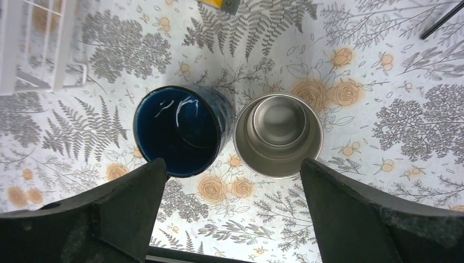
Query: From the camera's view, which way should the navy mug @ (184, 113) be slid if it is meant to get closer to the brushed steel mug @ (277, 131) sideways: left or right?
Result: right
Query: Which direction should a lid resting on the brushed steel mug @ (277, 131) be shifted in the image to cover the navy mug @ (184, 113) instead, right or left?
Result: left
